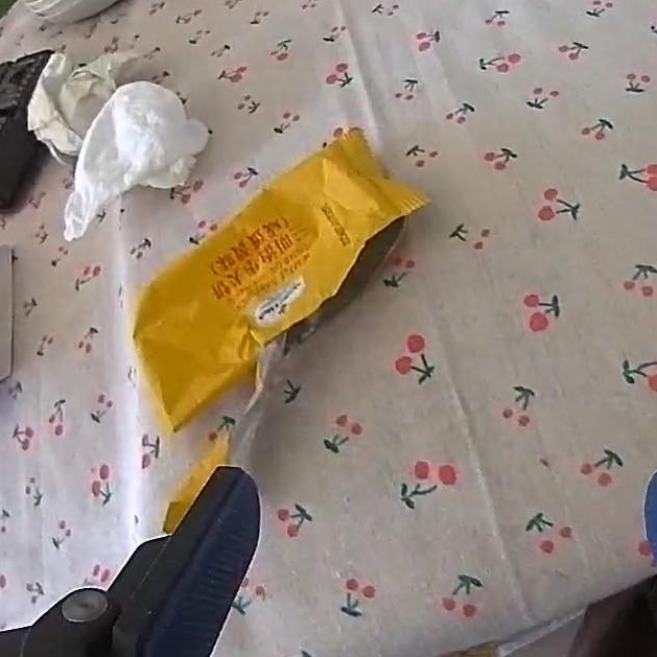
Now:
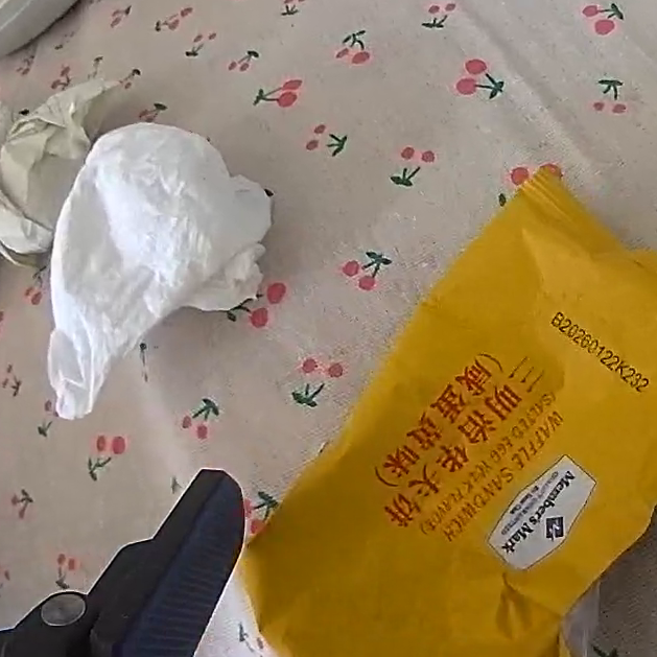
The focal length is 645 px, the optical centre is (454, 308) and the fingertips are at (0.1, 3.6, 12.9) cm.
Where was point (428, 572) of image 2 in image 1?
[221, 323]
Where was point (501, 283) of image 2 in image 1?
[303, 184]
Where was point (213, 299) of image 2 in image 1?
[158, 181]
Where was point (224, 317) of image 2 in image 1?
[166, 195]
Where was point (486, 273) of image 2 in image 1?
[297, 178]
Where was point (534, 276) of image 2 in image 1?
[321, 182]
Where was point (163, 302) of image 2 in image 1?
[132, 178]
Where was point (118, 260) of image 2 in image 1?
[115, 155]
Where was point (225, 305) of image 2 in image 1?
[165, 186]
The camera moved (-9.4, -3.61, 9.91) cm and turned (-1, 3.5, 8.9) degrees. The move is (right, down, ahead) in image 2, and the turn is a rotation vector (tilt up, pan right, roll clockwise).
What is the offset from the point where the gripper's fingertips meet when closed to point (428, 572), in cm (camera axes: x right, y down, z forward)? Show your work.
Match in image 1: (221, 323)
Lens distortion: too large to triangulate
Depth by eye ≈ 11.3 cm
Right of the camera ≈ -0.5 cm
Down from the camera ≈ 4.9 cm
Offset = (right, down, depth) − fingertips = (-0.5, 4.9, 11.3) − (0.1, 3.6, 12.9) = (-0.6, 1.3, -1.6) cm
Would closing now pinch that exact spot? yes
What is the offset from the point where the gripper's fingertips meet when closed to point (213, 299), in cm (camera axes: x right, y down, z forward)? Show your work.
Match in image 1: (158, 181)
Lens distortion: too large to triangulate
Depth by eye ≈ 15.4 cm
Right of the camera ≈ -6.1 cm
Down from the camera ≈ -0.2 cm
Offset = (right, down, depth) − fingertips = (-6.1, -0.2, 15.4) − (0.1, 3.6, 12.9) = (-6.2, -3.8, 2.5) cm
Would closing now pinch that exact spot? no
